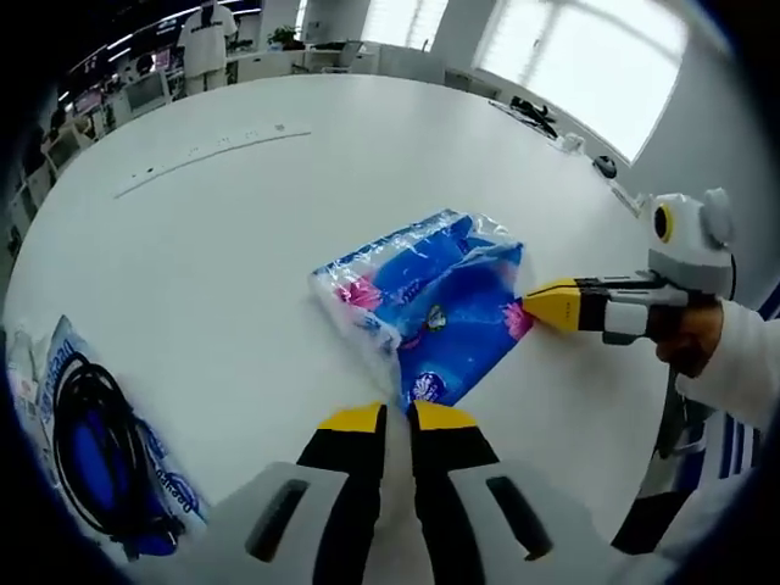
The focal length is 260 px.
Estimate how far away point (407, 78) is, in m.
1.112
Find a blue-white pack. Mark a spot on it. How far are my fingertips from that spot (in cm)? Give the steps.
Where the fingertips would meet: at (393, 389), depth ≈ 12.4 cm
Blue-white pack: at (423, 304), depth ≈ 14.0 cm
Forward = object depth - fingertip depth = 14.0 - 12.4 = 1.6 cm
Right of the fingertips ≈ 1.6 cm
Down from the fingertips ≈ -4.3 cm
Straight-line distance = √(forward² + right² + down²) = √(1.6² + 1.6² + (-4.3)²) = 4.9 cm
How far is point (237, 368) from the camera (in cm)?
11.6
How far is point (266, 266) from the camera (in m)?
0.157
